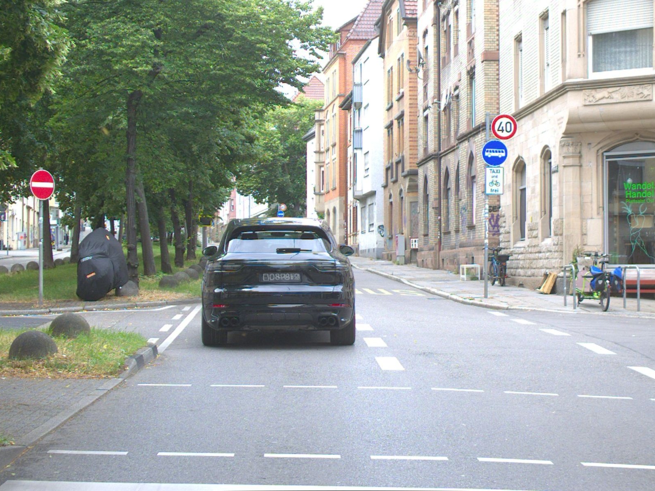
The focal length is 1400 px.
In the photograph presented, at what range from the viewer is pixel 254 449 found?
9.57 m

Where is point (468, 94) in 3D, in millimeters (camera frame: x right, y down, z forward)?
(5338, -5666, 52834)

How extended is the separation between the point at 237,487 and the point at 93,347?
6845 millimetres

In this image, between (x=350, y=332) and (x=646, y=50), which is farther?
(x=646, y=50)

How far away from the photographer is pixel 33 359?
45.7 feet

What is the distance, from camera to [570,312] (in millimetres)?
27730

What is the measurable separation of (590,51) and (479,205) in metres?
16.4

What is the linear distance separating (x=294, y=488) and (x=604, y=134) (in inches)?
1009

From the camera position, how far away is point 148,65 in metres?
28.1

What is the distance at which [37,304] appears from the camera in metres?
27.9

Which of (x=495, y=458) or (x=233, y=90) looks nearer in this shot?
(x=495, y=458)

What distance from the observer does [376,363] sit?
52.2 feet

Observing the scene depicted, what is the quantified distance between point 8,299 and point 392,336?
1159 cm

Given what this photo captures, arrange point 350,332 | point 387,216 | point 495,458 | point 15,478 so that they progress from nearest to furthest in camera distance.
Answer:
point 15,478 → point 495,458 → point 350,332 → point 387,216

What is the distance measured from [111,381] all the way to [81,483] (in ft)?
17.2

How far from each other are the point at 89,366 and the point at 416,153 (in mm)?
52741

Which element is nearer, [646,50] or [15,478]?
[15,478]

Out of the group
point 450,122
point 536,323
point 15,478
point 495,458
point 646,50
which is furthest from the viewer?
point 450,122

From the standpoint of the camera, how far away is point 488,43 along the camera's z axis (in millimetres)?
46462

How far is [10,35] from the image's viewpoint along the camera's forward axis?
1355 cm

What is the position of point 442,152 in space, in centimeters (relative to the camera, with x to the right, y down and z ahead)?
(474, -382, 5794)

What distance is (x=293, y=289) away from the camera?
16.9 metres

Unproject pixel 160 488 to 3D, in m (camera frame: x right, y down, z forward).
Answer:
(-0.97, 1.41, 8.20)
